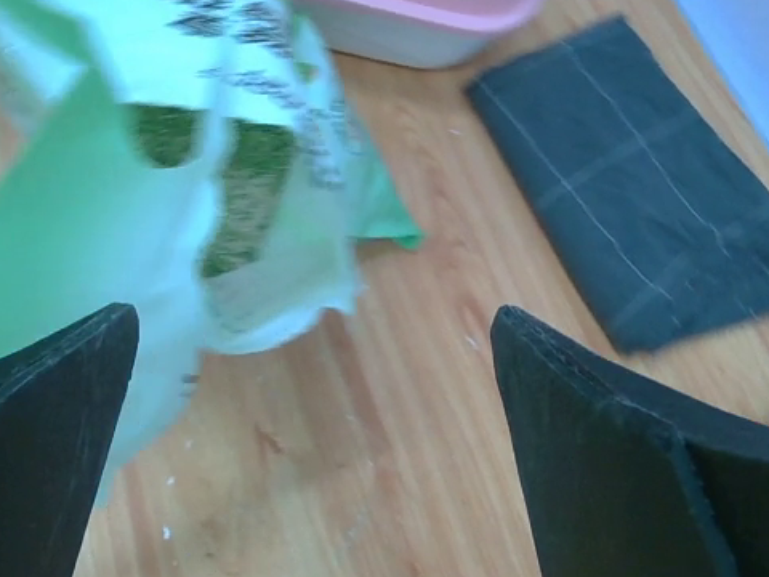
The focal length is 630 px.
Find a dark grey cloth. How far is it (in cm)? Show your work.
Position in the image: (667, 233)
Endpoints: (562, 42), (724, 326)
Span in the image = sqrt((724 - 562)**2 + (326 - 42)**2) = 327 px
True span ~ 25.2 cm
Depth = focal length * true span / span in the image = 630 * 25.2 / 327 = 48.6 cm
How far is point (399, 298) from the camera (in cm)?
41.4
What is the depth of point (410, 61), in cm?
47.5
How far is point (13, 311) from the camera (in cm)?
15.1
